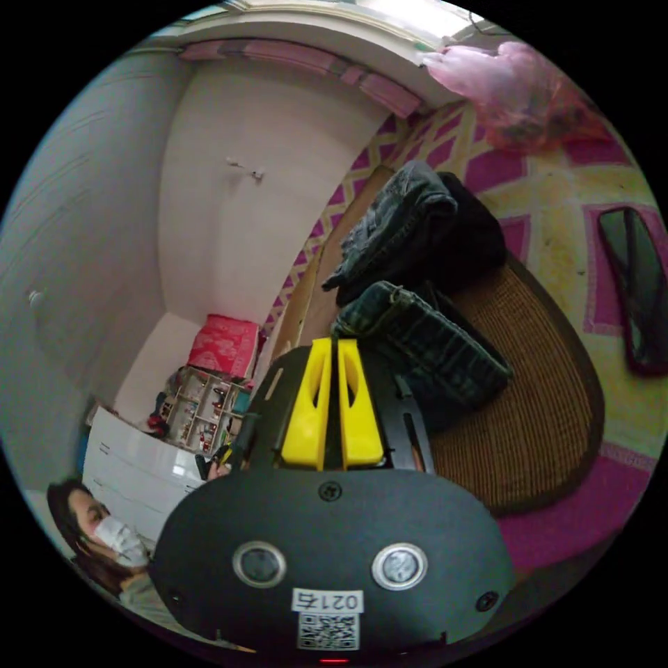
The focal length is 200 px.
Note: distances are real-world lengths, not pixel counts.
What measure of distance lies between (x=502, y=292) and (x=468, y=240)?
0.092 m

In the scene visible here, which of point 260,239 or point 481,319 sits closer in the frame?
point 481,319

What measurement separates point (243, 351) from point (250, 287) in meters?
1.060

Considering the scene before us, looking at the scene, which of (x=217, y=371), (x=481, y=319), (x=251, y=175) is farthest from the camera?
(x=217, y=371)

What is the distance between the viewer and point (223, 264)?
2.310 meters

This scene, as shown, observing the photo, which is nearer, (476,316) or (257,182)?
(476,316)

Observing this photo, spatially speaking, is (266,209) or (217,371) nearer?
(266,209)

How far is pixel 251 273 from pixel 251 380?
1694 mm

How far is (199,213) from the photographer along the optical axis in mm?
1713

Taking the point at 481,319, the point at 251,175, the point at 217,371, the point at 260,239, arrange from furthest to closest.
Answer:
1. the point at 217,371
2. the point at 260,239
3. the point at 251,175
4. the point at 481,319

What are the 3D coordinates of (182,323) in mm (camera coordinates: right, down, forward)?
(-3044, -335, 3180)

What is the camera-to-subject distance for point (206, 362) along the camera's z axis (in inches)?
109.51

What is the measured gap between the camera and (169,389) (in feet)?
8.108

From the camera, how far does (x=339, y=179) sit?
1.482 m

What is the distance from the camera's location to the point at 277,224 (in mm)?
1882

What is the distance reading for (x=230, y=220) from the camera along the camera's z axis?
5.977 ft

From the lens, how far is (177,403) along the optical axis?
2481 mm

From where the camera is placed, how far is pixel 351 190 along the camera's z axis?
1.553 metres

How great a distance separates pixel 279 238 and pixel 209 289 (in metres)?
1.531

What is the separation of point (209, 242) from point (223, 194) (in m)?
0.690

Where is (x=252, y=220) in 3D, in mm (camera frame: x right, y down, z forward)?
(-944, -1317, 1839)

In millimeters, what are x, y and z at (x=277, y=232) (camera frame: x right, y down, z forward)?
(-673, -1196, 1959)

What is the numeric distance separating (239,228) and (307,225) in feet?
2.714
